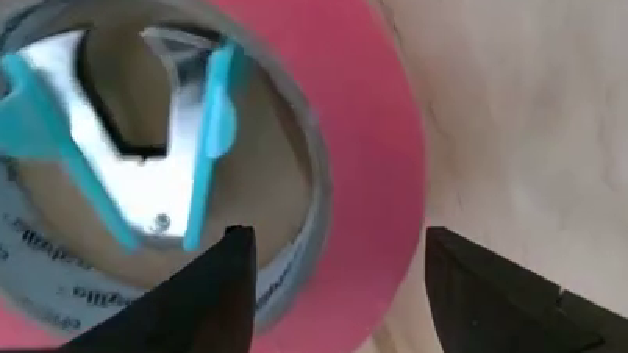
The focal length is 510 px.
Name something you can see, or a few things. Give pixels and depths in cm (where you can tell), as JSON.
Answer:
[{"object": "blue stapler remover", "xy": [135, 186], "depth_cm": 11.0}, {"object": "red tape ring", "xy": [374, 114]}]

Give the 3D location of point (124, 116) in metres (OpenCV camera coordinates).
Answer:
(-0.044, -0.014, 0.115)

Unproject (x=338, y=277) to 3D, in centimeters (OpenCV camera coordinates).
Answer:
(0.5, 2.1, 10.8)

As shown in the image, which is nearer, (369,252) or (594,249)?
(369,252)

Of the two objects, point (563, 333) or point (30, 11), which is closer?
point (563, 333)

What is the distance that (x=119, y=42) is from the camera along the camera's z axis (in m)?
0.107

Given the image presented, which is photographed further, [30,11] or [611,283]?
[611,283]

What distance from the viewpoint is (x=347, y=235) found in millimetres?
104

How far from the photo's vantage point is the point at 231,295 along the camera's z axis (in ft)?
0.264

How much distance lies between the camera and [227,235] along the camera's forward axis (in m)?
0.102

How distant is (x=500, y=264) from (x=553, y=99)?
52 millimetres

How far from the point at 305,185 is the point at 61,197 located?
6.4 cm

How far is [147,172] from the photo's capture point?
10.9 cm

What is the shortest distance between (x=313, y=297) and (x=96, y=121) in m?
0.059

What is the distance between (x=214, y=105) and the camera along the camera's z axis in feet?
0.317

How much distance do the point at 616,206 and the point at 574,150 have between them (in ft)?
0.064

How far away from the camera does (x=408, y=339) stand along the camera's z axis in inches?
5.62

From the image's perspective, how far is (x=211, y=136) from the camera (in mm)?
99
